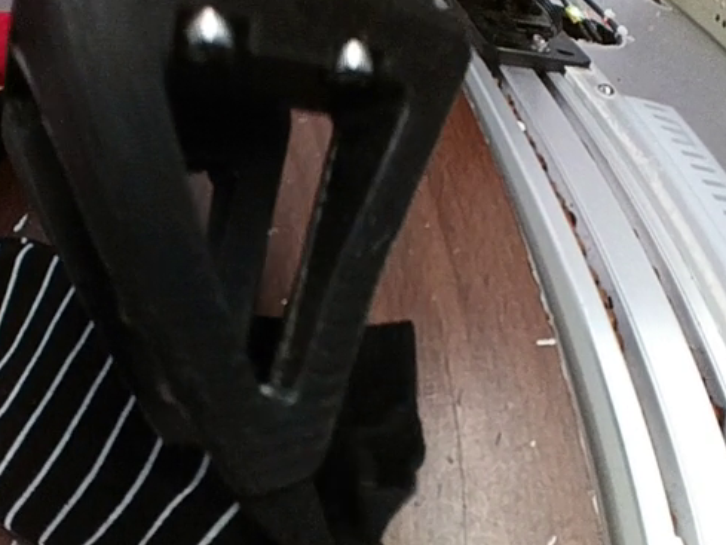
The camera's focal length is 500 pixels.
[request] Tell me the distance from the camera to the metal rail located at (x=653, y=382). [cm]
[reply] 13.2
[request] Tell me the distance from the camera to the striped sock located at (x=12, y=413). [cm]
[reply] 10.3
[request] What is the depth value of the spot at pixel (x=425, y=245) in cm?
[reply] 16.0
